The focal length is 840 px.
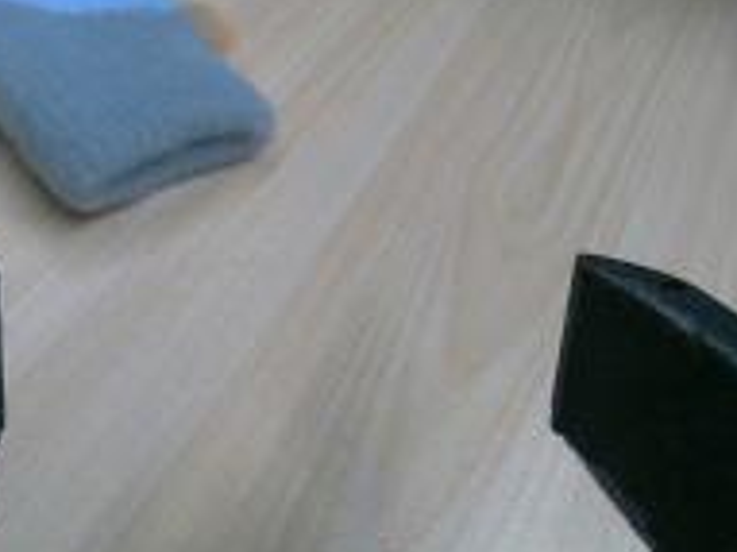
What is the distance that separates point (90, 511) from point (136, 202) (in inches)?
2.69

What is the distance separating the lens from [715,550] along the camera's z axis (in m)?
0.082

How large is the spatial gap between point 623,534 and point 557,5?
180mm

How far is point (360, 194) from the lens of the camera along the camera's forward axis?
0.633ft

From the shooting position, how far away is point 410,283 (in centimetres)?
18.0

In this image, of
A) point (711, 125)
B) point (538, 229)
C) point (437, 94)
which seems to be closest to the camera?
point (538, 229)

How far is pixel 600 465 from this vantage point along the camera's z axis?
9.7cm

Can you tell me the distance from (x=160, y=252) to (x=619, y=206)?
0.384ft

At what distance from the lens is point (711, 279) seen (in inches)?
8.36

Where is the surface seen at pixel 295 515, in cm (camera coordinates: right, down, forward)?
(-1.2, 3.9, 13.8)

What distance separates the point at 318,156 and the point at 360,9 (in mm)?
68

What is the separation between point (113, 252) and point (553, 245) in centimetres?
10.1

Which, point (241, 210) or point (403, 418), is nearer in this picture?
point (403, 418)

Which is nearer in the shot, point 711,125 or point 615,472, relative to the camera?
point 615,472

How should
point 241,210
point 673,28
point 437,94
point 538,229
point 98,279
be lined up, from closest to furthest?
point 98,279
point 241,210
point 538,229
point 437,94
point 673,28

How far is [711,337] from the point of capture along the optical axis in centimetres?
8.4

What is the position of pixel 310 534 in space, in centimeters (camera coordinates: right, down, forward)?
(-1.0, 4.2, 13.7)

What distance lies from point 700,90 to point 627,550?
0.162 metres

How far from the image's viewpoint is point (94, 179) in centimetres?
14.9

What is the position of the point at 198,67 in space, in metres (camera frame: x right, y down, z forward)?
(-0.037, -0.045, 0.178)

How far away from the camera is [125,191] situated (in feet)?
0.526

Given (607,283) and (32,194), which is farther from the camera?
(32,194)

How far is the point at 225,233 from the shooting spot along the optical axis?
0.565ft
